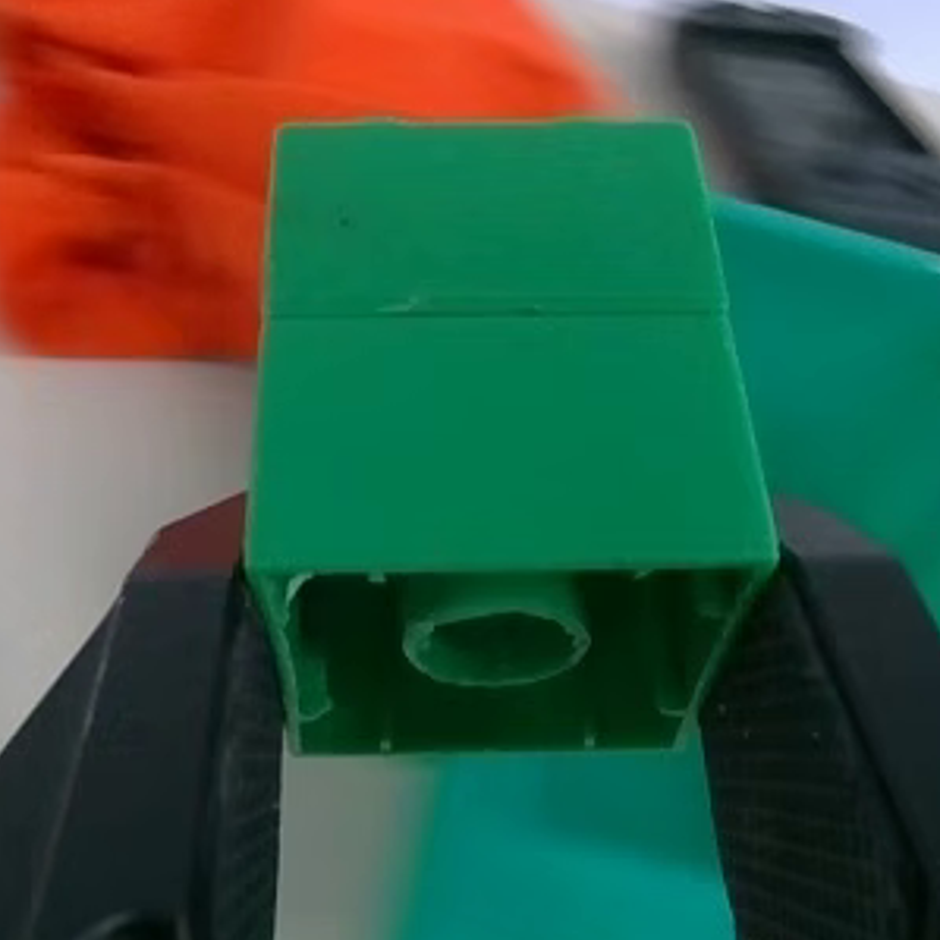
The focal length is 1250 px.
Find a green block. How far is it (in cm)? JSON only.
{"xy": [507, 432], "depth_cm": 8.2}
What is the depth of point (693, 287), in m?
0.089
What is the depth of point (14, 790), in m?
0.065
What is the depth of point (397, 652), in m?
0.090
